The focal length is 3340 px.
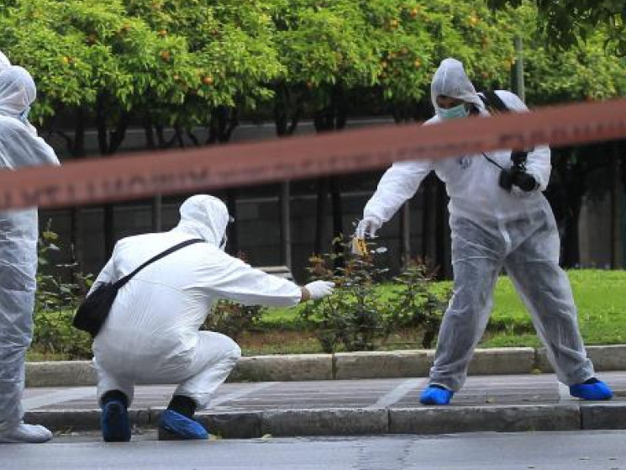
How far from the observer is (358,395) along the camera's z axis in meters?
21.9

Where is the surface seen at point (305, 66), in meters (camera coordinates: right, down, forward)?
(-0.11, -2.53, 50.12)

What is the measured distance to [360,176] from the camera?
2841 inches

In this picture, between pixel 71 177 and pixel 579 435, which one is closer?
pixel 71 177

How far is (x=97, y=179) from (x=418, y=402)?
12997 millimetres

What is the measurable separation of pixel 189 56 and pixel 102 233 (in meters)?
20.5

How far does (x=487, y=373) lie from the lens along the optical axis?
25.7 meters

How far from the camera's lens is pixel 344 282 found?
28294 mm

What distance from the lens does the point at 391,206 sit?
62.1ft

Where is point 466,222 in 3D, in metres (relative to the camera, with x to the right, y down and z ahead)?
(0.87, -0.07, 19.00)

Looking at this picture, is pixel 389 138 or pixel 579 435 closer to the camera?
pixel 389 138

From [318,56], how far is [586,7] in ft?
102

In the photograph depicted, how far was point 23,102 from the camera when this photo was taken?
1744cm

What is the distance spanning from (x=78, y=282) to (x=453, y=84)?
11695mm

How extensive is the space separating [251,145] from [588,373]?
487 inches

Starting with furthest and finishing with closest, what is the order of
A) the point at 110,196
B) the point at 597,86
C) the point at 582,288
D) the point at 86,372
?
the point at 597,86, the point at 582,288, the point at 86,372, the point at 110,196

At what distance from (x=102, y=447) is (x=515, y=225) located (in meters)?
3.30

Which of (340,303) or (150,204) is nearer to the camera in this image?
(340,303)

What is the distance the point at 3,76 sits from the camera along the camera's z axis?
17.4 metres

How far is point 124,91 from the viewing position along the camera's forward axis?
4583 centimetres

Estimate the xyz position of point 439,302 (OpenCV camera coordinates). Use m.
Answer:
(1.05, 0.56, 27.97)

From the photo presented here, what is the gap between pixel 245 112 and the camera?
190 feet

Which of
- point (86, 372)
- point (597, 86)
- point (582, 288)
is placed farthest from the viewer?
point (597, 86)
